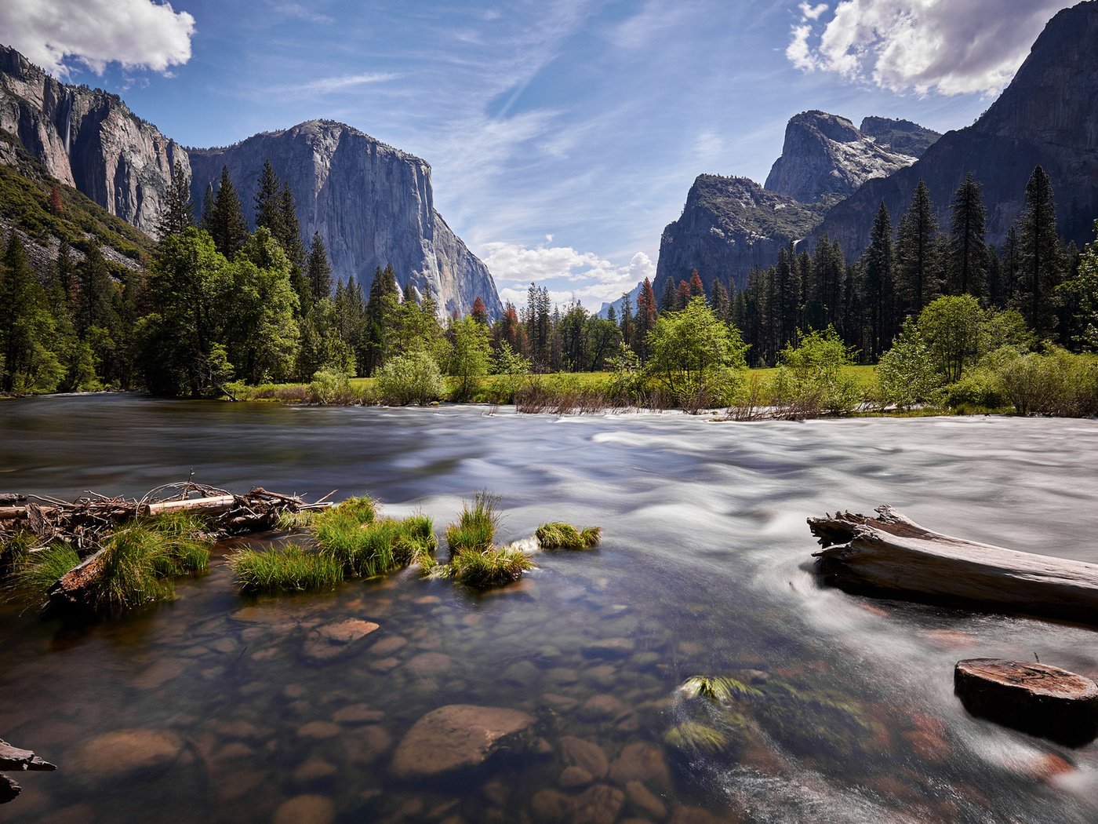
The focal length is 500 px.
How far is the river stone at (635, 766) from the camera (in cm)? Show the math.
Edge pixels: (609, 768), (668, 768)
Actual size: about 37.4 cm
Size in pixels = 668 - 609 = 59 px
Depth = focal length * actual size / size in pixels = 500 * 37.4 / 59 = 316.9 cm
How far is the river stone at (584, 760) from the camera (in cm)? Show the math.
Edge pixels: (559, 742), (608, 767)
Actual size: about 35.7 cm
Size in pixels = sqrt((608 - 559)^2 + (767 - 742)^2) = 55 px
Depth = focal length * actual size / size in pixels = 500 * 35.7 / 55 = 324.5 cm
